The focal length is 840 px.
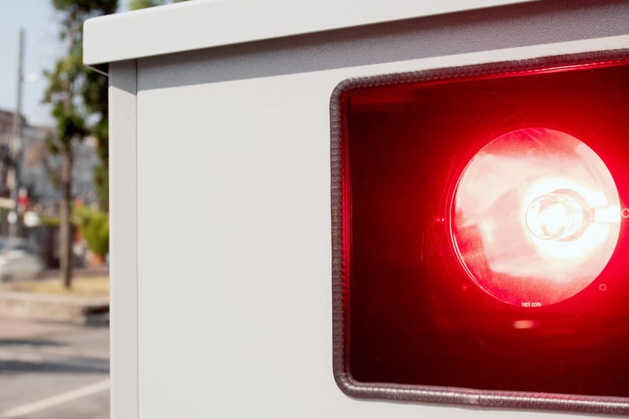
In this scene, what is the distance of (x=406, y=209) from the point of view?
48.1 inches

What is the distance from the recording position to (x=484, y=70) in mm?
1138

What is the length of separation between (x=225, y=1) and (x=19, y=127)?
108 feet

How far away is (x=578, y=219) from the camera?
1.14 meters

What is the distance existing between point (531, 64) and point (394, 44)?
20cm

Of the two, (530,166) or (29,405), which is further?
(29,405)

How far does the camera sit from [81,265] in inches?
1605

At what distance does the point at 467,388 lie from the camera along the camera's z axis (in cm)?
115

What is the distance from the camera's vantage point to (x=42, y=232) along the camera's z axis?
4295 cm

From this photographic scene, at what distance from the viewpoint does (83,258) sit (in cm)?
4164

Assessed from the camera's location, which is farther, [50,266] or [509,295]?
[50,266]

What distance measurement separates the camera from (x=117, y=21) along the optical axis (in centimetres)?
139

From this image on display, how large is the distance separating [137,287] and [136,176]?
182 millimetres

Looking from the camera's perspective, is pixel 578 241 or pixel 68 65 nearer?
pixel 578 241

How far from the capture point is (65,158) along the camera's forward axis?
71.5 ft

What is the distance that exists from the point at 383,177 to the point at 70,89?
67.8 ft

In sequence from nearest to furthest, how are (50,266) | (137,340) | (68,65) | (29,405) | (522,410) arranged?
(522,410)
(137,340)
(29,405)
(68,65)
(50,266)

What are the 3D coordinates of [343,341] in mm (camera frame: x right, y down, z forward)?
(43, 192, 1210)

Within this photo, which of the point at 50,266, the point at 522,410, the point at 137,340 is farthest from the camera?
the point at 50,266

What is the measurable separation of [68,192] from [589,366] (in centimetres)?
2221

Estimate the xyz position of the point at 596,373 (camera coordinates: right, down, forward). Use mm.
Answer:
(368, 213, 1071)

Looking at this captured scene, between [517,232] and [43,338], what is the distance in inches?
553

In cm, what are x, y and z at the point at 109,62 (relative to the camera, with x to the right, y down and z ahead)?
(-34, -24, 142)
